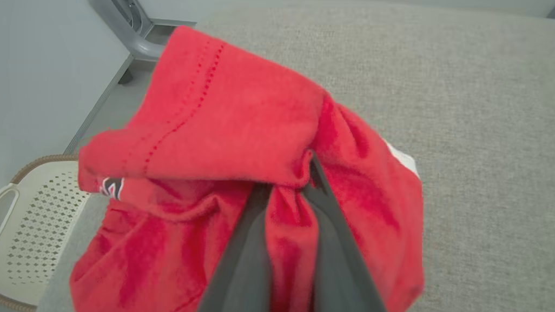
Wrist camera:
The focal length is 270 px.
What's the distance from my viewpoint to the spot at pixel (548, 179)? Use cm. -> Somewhere near 15.5 cm.
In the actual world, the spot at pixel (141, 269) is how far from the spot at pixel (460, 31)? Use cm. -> Roughly 30.1 cm in a straight line.
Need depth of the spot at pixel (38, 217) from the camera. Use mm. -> The spot at pixel (38, 217) sits about 521 mm away.
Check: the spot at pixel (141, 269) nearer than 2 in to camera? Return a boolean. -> False
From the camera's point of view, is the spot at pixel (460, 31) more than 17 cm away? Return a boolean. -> True
